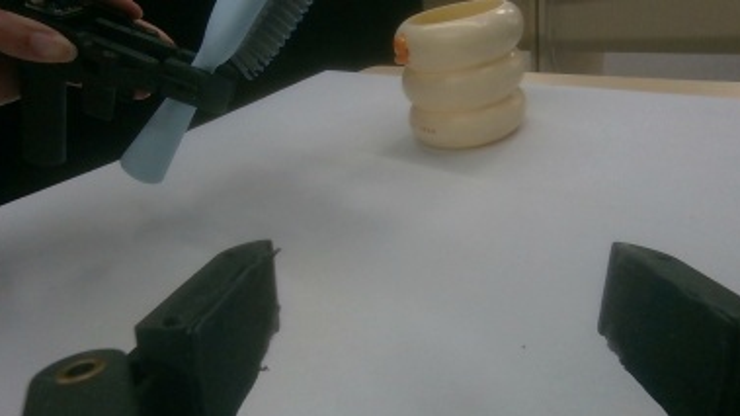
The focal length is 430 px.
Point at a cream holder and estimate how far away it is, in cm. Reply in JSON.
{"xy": [455, 41], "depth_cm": 30.9}
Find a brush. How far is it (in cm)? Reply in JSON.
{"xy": [252, 24], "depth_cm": 25.7}
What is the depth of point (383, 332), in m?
0.209
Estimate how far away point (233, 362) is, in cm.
7.5
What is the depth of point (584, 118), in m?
0.368
